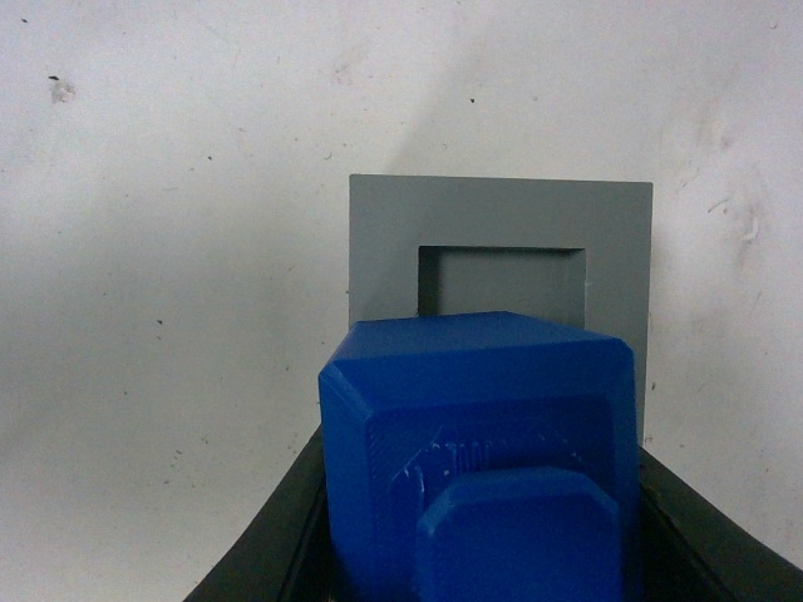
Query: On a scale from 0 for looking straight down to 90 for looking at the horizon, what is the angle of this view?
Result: 4 deg
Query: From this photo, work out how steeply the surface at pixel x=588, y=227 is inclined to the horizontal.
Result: 2 deg
